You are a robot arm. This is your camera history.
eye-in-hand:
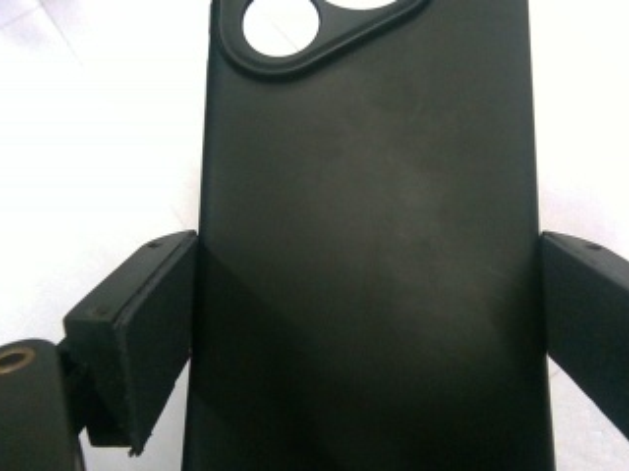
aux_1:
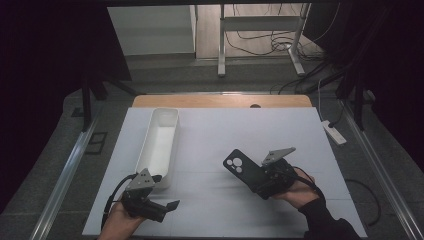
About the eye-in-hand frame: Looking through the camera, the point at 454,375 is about 0.079 m away.
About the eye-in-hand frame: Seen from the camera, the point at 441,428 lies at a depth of 0.078 m.
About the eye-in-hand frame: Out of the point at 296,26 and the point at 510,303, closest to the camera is the point at 510,303.
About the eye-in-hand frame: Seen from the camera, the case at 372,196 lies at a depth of 0.082 m.
